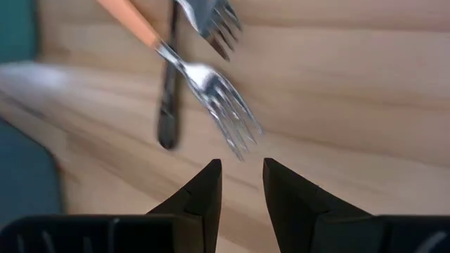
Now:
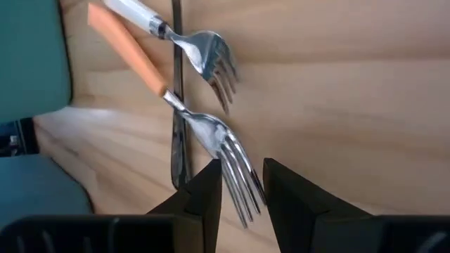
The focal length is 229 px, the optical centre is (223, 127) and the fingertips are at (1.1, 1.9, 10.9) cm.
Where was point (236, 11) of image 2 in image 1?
out of view
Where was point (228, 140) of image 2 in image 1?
[225, 90]
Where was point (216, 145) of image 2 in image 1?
[210, 98]
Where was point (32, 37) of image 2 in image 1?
out of view
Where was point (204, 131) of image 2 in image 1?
[198, 85]
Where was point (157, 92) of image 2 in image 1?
[148, 44]
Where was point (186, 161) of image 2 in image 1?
[175, 116]
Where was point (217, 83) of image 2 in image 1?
[216, 40]
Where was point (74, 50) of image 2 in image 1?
[45, 2]
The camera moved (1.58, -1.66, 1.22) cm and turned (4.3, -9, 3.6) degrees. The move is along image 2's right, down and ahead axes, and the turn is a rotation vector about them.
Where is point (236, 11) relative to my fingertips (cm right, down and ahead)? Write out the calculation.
Match in image 1: out of view, so can't triangulate
Estimated depth ≈ 11.2 cm
Right of the camera = (x − centre x) × depth ÷ focal length = (236 − 223) × 11.2 ÷ 229 = 0.6 cm
Down from the camera = (y − centre y) × depth ÷ focal length = (11 − 127) × 11.2 ÷ 229 = -5.7 cm
Offset = (right, down, depth) − fingertips = (0.6, -5.7, 11.2) − (1.1, 1.9, 10.9) = (-0.5, -7.6, 0.3) cm
Between the fingers? no
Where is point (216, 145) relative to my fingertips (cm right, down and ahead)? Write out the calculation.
Match in image 1: (210, 98)
Lens distortion: small
With the camera's turn undone = (210, 98) rotated by (-4.3, 9, -3.6) degrees = (245, 115)
Disparity in y = 115 − 145 = -30 px
Pixels from centre = 115 − 127 = -12 px
Depth = (focal length × move down − pixels from centre × move ahead) ÷ disparity = (229 × (-1.66) − (-12) × 1.22) ÷ (-30) = (-380.14 − (-14.64)) ÷ (-30) = -365.5 ÷ (-30) = 12.2 cm
Right of the camera = (x − centre x) × depth ÷ focal length = (216 − 223) × 12.2 ÷ 229 = -0.4 cm
Down from the camera = (y − centre y) × depth ÷ focal length = (145 − 127) × 12.2 ÷ 229 = 1.0 cm
Offset = (right, down, depth) − fingertips = (-0.4, 1.0, 12.2) − (1.1, 1.9, 10.9) = (-1.5, -0.9, 1.3) cm
Between the fingers? no
